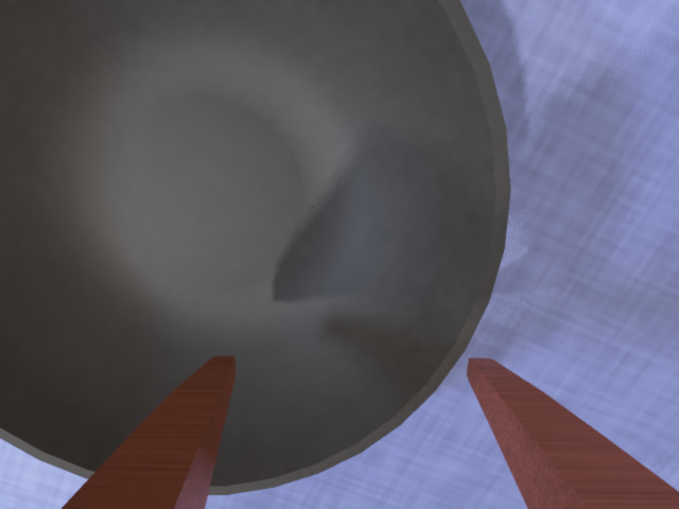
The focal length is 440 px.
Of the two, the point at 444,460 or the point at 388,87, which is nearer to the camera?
the point at 388,87

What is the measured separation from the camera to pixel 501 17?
12.0cm

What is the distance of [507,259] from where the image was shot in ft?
0.464

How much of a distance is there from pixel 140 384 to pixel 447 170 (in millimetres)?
105

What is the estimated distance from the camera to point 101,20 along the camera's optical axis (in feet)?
0.337

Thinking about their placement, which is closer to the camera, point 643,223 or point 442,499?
point 643,223

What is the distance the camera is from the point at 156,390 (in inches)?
5.03

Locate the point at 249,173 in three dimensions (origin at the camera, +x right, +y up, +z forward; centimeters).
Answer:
(-2.6, 2.3, 12.4)

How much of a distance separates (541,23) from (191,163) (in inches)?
3.97

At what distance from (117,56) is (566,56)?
118 mm

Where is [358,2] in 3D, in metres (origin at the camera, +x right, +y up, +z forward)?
(0.004, 0.054, 0.095)

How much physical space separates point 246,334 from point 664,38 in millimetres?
141

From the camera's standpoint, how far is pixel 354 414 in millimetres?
117

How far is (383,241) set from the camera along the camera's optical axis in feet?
0.404

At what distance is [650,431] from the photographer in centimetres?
16.5

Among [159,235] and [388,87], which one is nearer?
[388,87]

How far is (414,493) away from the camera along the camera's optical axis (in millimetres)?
168

